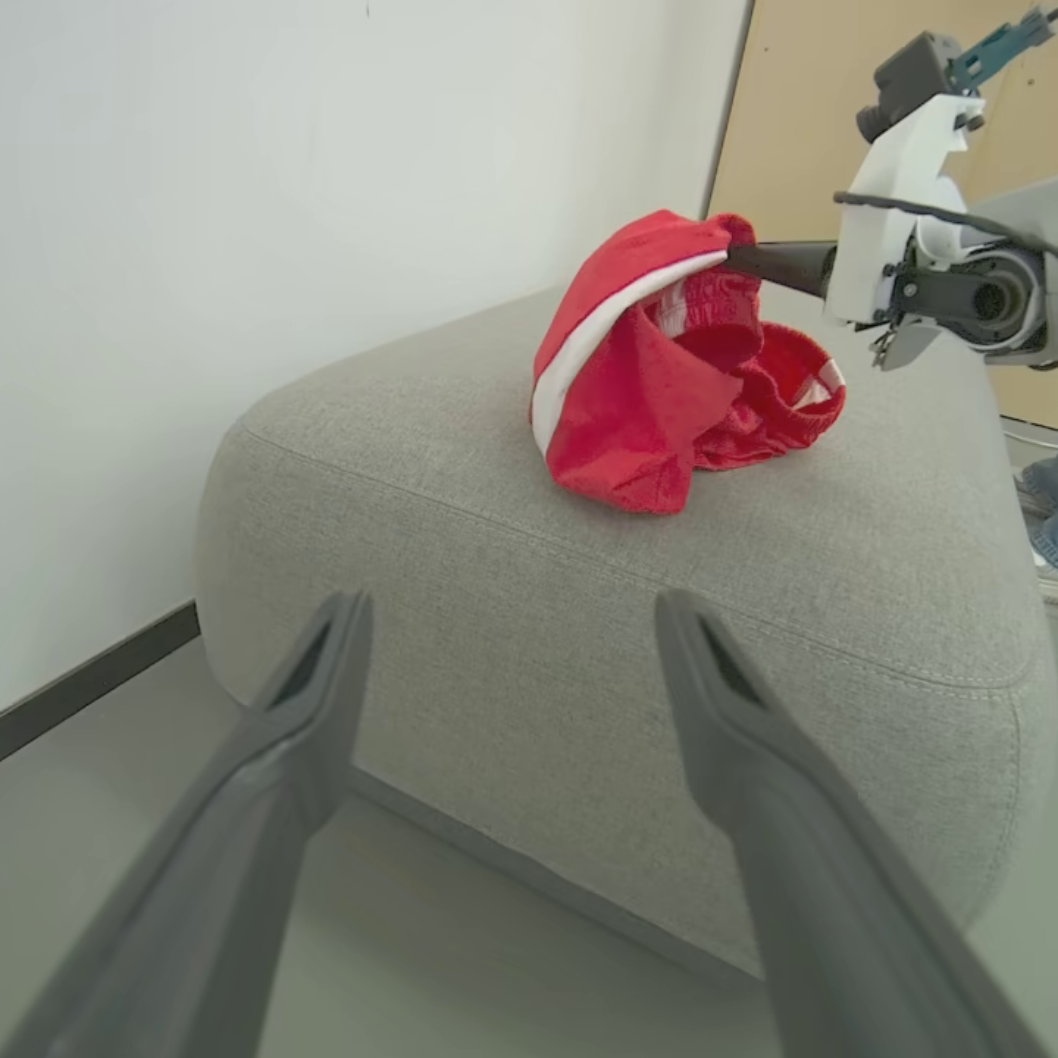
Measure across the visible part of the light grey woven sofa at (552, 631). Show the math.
Physical size ≈ 55.2 cm
Endpoints: (200, 625), (1051, 641)
Apparent size = √((1051 - 200)² + (641 - 625)²) = 851 px
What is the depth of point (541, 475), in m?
0.428
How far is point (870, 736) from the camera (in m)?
0.346
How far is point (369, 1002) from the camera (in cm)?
49.3
